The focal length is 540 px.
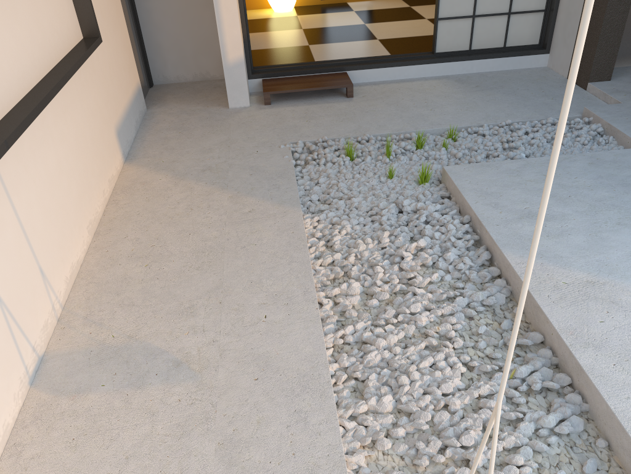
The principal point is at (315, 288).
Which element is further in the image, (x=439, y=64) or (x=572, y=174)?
(x=439, y=64)

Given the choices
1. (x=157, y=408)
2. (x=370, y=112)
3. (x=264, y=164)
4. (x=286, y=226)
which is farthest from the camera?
(x=370, y=112)

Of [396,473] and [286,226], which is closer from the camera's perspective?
[396,473]

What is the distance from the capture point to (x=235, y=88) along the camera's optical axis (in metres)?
4.16

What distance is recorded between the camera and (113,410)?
185 centimetres

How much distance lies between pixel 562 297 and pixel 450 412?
70 cm

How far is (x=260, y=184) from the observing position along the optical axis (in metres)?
3.16

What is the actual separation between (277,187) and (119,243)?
36.5 inches

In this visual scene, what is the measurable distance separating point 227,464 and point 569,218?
6.35 ft

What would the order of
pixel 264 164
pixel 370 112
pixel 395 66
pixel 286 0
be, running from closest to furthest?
pixel 264 164
pixel 370 112
pixel 395 66
pixel 286 0

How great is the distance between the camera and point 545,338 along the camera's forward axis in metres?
2.06

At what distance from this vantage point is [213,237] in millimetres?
2722

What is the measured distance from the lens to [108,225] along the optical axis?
2.87 m

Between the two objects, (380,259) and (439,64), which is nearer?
(380,259)

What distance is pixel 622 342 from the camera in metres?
1.90

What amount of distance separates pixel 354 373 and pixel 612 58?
352 centimetres

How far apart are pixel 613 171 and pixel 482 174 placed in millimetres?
690

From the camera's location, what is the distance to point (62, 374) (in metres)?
2.01

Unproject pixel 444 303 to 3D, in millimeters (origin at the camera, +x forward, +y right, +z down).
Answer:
(2276, 540, 62)

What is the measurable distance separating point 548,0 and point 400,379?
401cm

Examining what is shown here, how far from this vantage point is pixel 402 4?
646 centimetres

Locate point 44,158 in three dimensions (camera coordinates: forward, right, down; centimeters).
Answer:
(229, -114, -54)

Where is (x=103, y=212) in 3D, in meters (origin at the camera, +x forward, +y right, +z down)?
(2.99, -1.16, -0.42)
